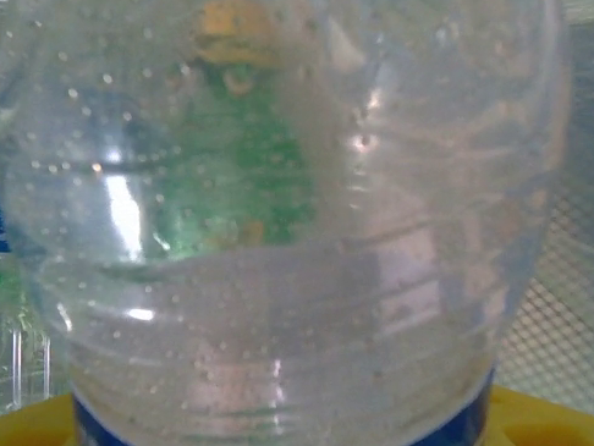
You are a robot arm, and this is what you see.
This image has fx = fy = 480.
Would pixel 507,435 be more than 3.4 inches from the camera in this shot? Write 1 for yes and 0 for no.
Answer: 0
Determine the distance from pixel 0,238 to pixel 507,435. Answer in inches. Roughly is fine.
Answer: They're about 5 inches apart.
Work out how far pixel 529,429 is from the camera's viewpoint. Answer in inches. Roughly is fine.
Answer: Maybe 3 inches.
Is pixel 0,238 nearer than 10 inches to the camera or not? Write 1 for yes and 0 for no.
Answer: 1
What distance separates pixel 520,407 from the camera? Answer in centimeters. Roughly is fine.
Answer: Looks like 7 centimeters.
